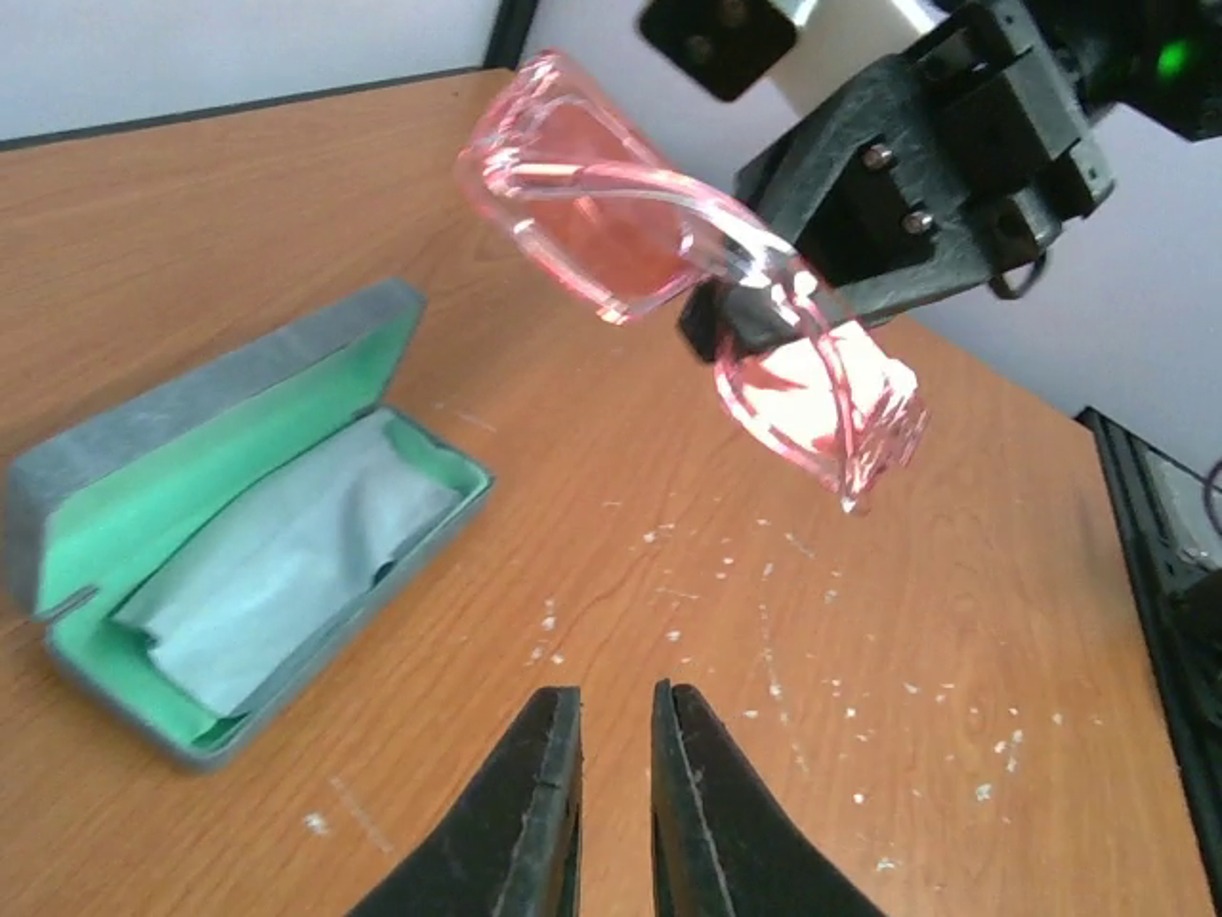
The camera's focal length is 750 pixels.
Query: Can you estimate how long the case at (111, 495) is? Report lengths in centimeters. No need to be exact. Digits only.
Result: 16
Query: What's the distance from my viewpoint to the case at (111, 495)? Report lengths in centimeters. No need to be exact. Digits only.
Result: 20
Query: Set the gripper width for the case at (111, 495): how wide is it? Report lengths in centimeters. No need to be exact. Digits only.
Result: 11
